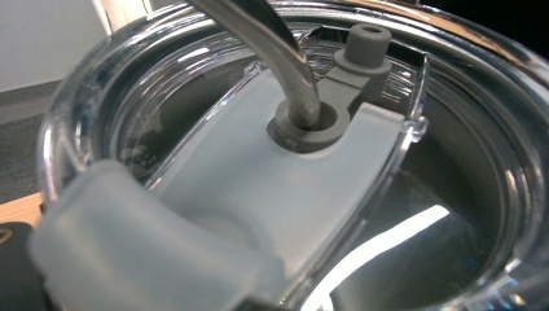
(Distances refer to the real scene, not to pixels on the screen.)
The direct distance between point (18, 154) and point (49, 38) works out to 56 centimetres.
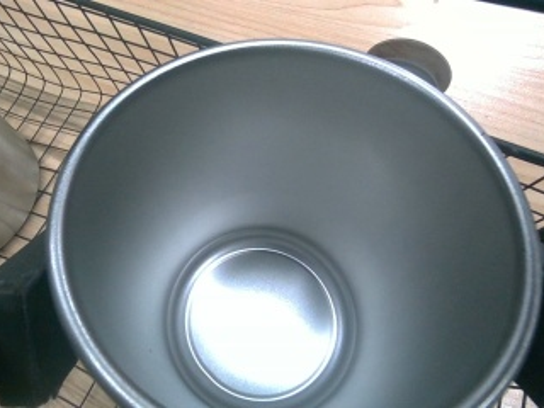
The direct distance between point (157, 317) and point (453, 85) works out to 20 centimetres.
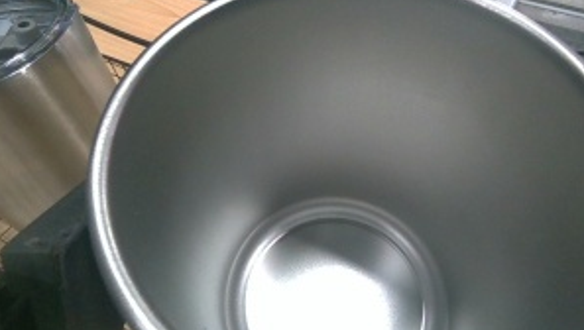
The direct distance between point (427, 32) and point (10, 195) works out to 21 centimetres.
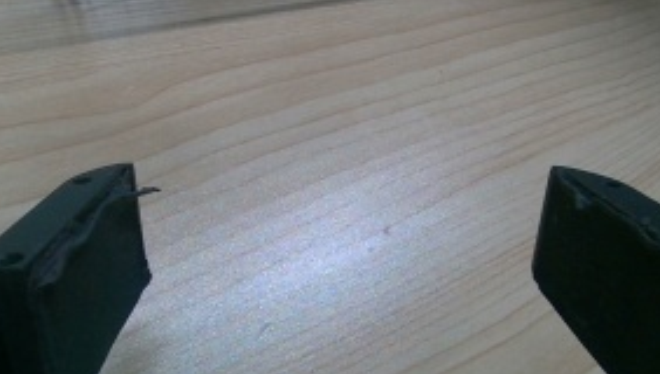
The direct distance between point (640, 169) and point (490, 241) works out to 9 centimetres.
